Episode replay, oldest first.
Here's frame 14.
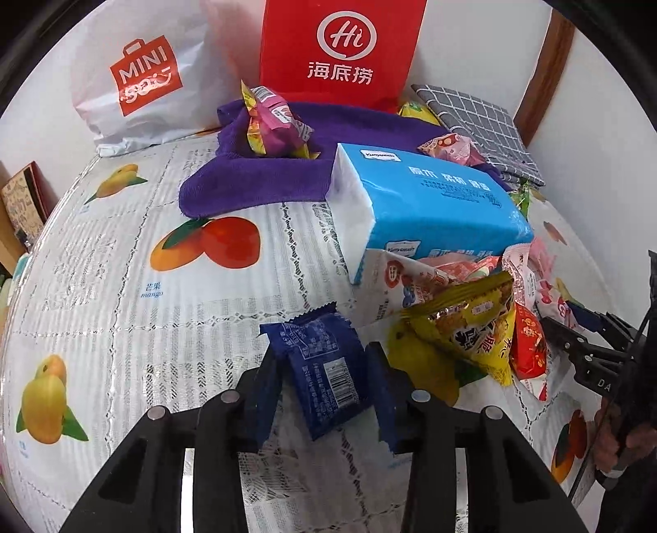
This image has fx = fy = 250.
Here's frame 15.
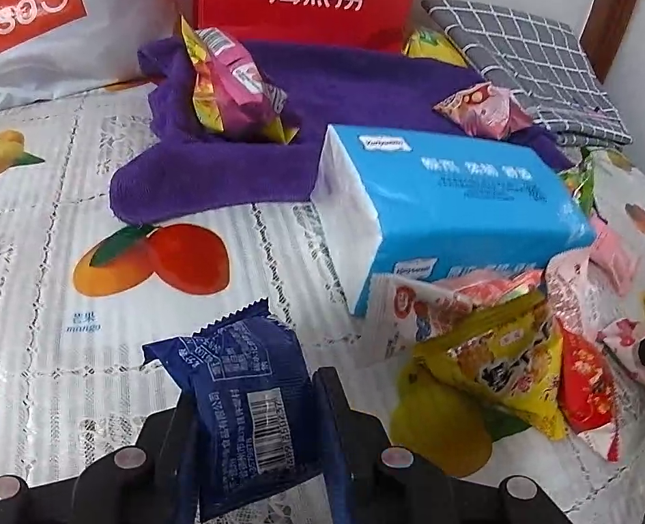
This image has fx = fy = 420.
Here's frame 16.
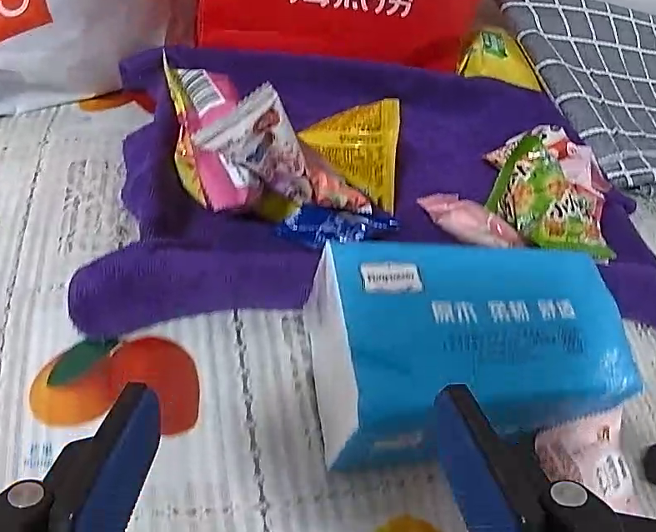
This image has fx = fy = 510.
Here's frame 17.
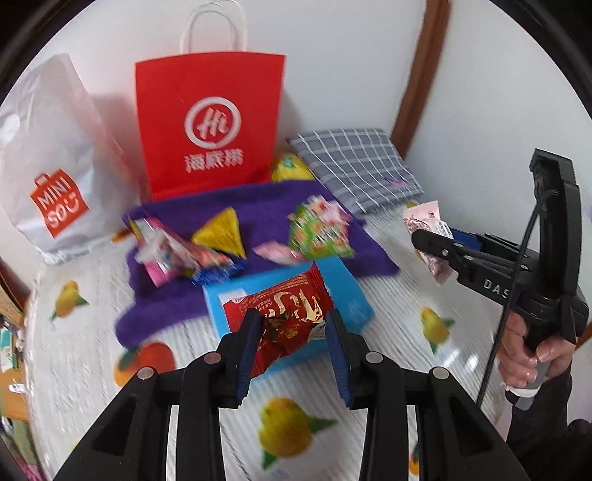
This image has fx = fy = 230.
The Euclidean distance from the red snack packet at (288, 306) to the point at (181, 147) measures 12in.
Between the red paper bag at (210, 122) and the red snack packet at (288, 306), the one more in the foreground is the red snack packet.
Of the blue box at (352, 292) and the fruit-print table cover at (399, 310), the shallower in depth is the blue box.
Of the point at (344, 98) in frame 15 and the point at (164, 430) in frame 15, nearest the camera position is the point at (164, 430) in frame 15.
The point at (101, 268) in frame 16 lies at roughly 9in from the camera.
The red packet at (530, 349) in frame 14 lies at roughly 4in from the camera.
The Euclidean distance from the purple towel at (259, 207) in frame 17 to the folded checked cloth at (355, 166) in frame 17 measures 10in.
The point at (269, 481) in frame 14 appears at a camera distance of 3in.
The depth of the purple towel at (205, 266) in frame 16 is 9in.
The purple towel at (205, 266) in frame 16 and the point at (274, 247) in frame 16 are 2in apart.
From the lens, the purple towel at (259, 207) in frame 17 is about 16in away.
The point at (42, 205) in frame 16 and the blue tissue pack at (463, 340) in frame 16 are 10in apart.
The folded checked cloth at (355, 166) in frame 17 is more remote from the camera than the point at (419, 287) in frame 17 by 6in.
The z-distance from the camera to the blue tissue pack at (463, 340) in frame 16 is 8in.
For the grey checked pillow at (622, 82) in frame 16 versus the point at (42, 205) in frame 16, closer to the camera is the point at (42, 205) in frame 16.
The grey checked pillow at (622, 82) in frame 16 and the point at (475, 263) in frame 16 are 16in apart.
